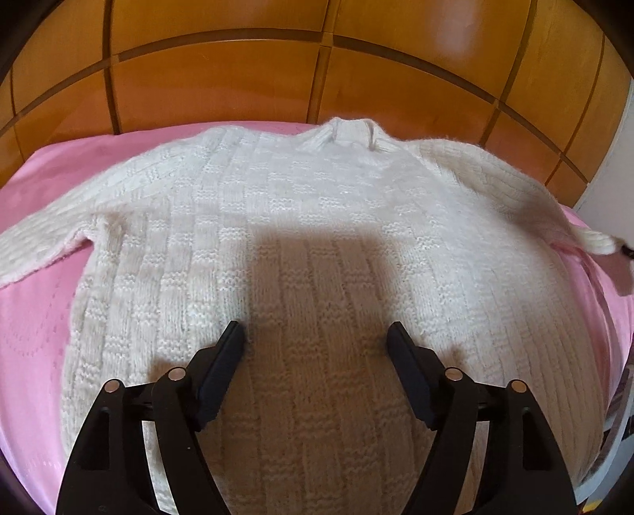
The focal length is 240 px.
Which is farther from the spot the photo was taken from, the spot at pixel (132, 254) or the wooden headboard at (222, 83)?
wooden headboard at (222, 83)
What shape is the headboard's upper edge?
Curved, like an arch
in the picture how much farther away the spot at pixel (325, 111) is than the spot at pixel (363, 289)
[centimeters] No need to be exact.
22
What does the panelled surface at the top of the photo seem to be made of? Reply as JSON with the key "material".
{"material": "wood"}
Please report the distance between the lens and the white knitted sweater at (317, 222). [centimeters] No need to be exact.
16
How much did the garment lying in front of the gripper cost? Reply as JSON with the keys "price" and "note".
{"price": null, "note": "The price can't be told from the photo."}
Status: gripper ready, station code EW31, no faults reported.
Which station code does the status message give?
The station code given is EW31.
